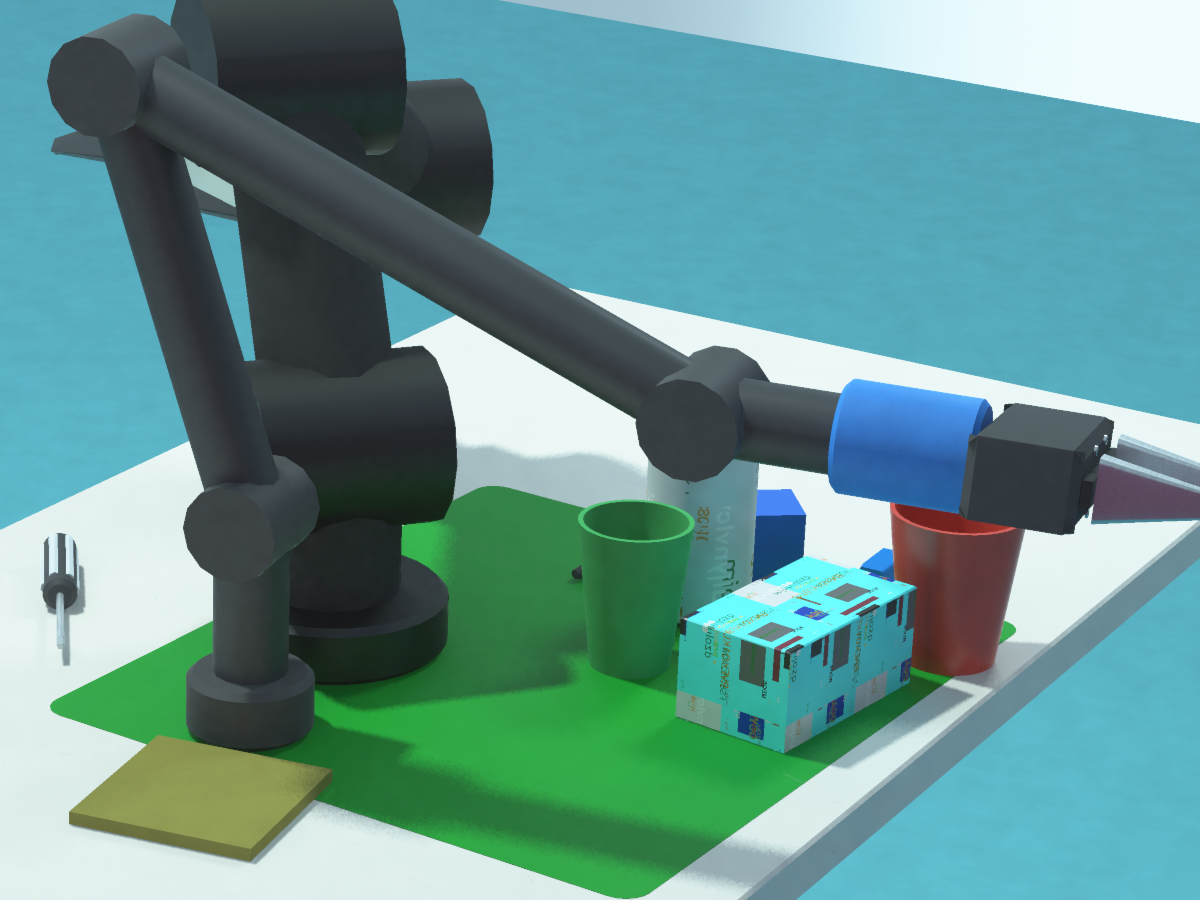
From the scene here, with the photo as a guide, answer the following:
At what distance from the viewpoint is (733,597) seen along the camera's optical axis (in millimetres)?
2030

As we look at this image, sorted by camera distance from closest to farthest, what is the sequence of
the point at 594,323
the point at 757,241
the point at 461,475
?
the point at 594,323 → the point at 461,475 → the point at 757,241

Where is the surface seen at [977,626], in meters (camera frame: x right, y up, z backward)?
(0.219, -0.102, -2.079)

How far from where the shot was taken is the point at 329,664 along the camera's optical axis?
80.07 inches

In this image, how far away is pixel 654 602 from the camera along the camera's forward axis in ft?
6.721

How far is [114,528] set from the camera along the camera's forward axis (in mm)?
2254

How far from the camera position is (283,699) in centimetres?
194.7

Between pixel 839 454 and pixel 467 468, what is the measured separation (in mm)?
652

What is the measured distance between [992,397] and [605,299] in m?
0.336

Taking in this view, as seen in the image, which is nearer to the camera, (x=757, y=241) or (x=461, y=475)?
(x=461, y=475)

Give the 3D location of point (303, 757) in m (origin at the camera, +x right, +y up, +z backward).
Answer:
(-0.161, -0.167, -1.952)

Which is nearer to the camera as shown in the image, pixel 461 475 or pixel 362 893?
pixel 362 893

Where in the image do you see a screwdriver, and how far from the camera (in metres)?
(59,577), 2.120 metres

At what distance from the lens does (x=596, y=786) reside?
1.933 meters

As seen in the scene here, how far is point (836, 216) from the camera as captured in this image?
594.8 centimetres

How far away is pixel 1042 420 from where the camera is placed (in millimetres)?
1777

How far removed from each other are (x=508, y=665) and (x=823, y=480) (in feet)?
1.257

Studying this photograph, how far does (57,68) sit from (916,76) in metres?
5.100
